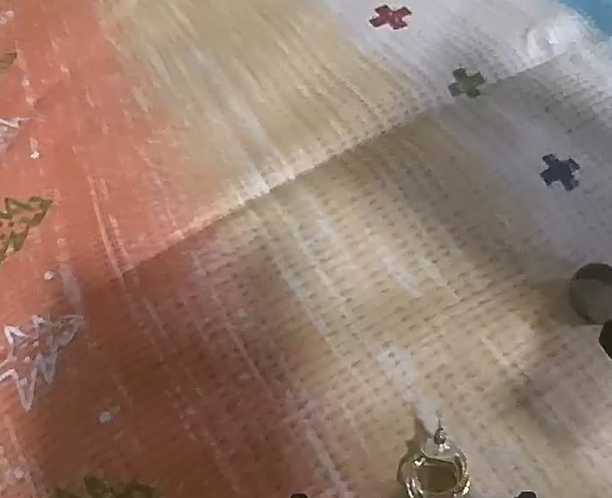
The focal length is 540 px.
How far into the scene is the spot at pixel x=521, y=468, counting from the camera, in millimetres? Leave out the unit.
132

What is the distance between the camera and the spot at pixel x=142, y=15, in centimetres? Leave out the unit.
27.8

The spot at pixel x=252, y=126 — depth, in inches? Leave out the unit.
8.5

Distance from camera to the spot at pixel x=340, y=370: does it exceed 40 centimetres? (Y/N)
N

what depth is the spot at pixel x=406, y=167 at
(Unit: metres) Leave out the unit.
0.192

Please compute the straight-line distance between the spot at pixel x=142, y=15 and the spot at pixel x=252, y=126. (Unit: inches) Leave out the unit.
5.0

